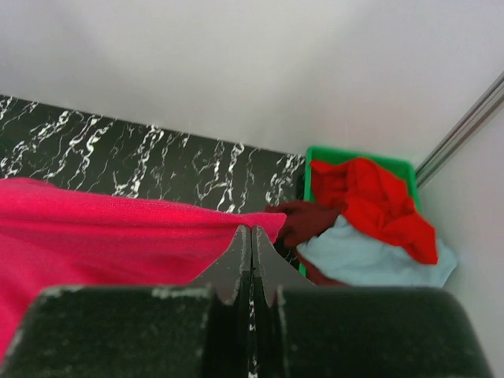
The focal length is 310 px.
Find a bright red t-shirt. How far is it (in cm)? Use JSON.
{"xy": [375, 205], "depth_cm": 54.9}
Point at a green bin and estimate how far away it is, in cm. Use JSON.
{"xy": [331, 153], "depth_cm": 71.0}
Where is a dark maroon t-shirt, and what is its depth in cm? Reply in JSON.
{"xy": [303, 220], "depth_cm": 54.6}
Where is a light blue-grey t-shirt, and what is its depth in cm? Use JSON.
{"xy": [370, 256], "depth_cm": 52.6}
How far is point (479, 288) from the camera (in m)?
0.48
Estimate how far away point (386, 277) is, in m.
0.53
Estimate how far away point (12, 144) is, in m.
0.72
